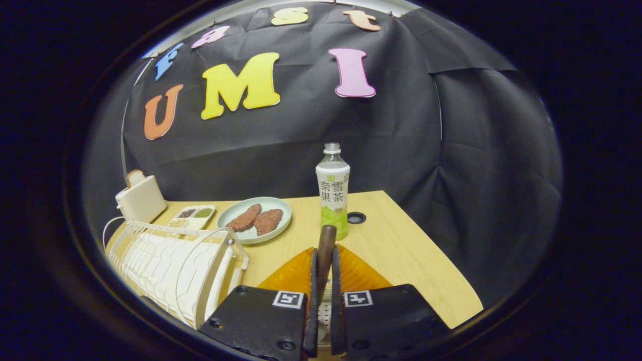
Would the tea bottle at pixel [333, 190] be more than 100mm from the camera in this shot?
=> yes
Distance of the brown wooden spoon handle at pixel [326, 245] from the lens (millimeters)? Use a full sentence.
=> The brown wooden spoon handle at pixel [326, 245] sits 130mm from the camera.
Camera distance of point [325, 97] (millimeters)? Use a full sentence.
=> The camera depth at point [325, 97] is 518mm.
Does the gap between the lens and the ribbed amber plate at pixel [357, 273] exceed 70mm?
=> yes
Who's closer to the camera, point [430, 131] or point [205, 270]? Use a full sentence.
=> Between point [430, 131] and point [205, 270], the one that comes first in depth is point [205, 270].
Give the depth of point [238, 256] relative to the camera. (in millimeters) Use a full sentence.
=> From the viewpoint of this photo, point [238, 256] is 257mm away.
The ribbed amber plate at pixel [357, 273] is how far from the brown wooden spoon handle at pixel [326, 245] (millimeters)? Reply in plain English.
=> Straight-line distance, the brown wooden spoon handle at pixel [326, 245] to the ribbed amber plate at pixel [357, 273]: 42mm.
What's the length of the vector from the tea bottle at pixel [333, 190] to point [325, 97] (millimeters)? Use a full sentence.
=> Measured in 3D, the distance from the tea bottle at pixel [333, 190] to point [325, 97] is 459mm.
